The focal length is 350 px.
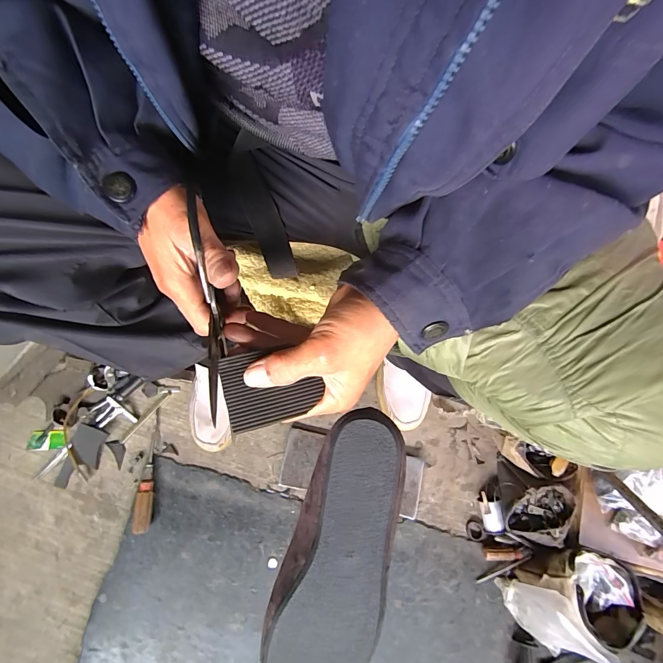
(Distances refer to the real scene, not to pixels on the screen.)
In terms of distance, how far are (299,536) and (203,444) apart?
0.37 meters

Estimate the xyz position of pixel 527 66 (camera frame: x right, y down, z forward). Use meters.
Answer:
(0.069, -0.093, 0.124)

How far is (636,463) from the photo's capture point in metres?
0.25

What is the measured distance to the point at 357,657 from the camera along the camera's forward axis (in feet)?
0.86

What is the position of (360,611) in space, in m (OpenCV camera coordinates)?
(0.022, 0.212, 0.267)

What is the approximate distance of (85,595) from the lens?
570mm

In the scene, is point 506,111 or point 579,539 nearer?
point 506,111

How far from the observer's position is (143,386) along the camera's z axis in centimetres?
65.8

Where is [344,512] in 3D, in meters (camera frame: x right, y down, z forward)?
(0.010, 0.143, 0.279)

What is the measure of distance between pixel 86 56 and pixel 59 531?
0.70 m

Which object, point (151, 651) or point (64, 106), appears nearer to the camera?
point (64, 106)

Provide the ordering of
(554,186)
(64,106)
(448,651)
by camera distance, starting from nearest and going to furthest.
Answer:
(554,186)
(64,106)
(448,651)

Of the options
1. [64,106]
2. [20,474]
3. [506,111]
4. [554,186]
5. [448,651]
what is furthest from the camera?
[20,474]

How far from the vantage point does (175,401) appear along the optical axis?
659 mm

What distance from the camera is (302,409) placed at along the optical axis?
0.26 m

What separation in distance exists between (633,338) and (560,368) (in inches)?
1.90

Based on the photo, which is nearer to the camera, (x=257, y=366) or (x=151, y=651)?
(x=257, y=366)

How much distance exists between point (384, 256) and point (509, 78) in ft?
0.44

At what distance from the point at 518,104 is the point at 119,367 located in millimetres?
537

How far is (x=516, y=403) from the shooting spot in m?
0.27

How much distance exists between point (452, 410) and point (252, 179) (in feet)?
1.62

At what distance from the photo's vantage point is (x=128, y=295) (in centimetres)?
40.2

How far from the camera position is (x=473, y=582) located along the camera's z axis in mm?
571
